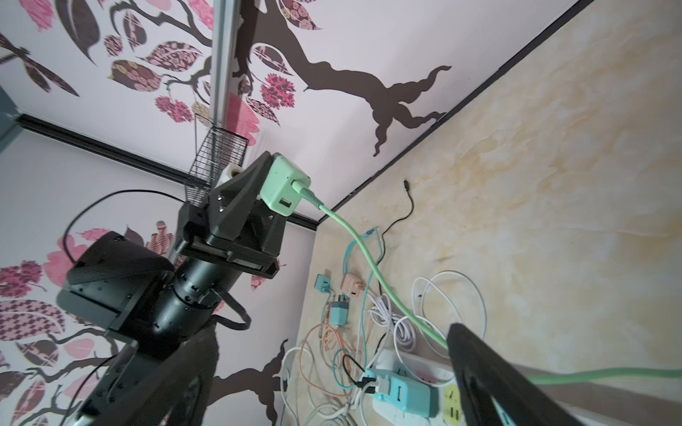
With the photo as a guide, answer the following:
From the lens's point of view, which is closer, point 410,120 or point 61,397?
point 410,120

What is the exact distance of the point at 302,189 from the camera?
0.205m

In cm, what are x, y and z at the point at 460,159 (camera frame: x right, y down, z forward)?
(21.1, -6.5, 39.0)

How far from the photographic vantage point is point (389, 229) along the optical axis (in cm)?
50.3

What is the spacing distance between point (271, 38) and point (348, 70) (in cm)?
15.1

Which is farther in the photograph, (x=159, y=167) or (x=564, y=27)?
(x=159, y=167)

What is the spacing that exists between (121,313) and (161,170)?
0.725 meters

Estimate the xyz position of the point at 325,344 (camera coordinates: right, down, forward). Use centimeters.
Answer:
(-1.5, 33.0, 59.0)

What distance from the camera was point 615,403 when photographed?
0.582 ft

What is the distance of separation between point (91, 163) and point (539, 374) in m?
1.114

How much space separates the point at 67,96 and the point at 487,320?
3.283 feet

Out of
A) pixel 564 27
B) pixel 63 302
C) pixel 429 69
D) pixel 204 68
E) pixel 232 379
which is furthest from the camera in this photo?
pixel 232 379

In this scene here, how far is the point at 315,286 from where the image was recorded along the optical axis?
0.692m

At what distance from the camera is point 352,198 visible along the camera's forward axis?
770 millimetres

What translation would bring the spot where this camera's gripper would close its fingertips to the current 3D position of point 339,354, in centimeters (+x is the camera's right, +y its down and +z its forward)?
(1.9, 26.3, 43.1)

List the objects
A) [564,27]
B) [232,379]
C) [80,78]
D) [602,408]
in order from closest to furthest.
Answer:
[602,408], [564,27], [80,78], [232,379]

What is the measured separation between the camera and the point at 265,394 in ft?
2.430

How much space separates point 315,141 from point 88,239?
704 millimetres

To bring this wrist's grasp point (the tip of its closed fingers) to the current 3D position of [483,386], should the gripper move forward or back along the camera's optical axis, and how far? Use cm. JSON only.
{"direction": "back", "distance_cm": 1.8}

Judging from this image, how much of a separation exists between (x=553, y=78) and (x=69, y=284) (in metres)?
0.553

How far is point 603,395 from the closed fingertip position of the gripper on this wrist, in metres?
0.245

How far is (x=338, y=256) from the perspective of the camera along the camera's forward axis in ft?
2.254

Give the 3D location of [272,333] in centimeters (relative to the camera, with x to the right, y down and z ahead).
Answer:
(-19.7, 41.7, 80.9)

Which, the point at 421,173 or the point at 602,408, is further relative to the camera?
the point at 421,173

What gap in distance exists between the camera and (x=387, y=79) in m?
0.470

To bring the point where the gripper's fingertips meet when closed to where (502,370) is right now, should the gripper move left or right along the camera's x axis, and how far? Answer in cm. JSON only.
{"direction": "right", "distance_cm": 5.0}

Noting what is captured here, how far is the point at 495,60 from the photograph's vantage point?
396mm
